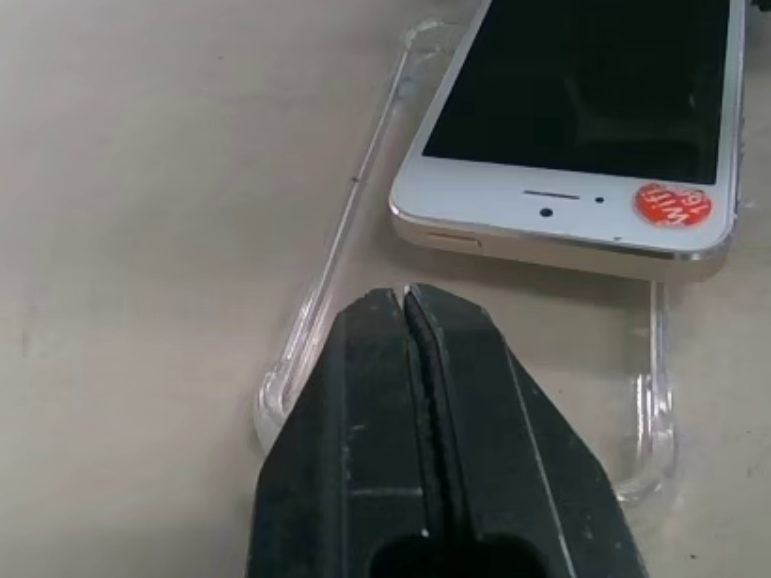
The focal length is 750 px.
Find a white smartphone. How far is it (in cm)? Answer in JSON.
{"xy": [576, 145], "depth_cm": 13.1}
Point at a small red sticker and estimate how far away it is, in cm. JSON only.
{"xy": [668, 206], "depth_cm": 11.6}
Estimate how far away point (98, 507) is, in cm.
11.1
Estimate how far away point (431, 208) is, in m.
0.13
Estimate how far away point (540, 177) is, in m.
0.13
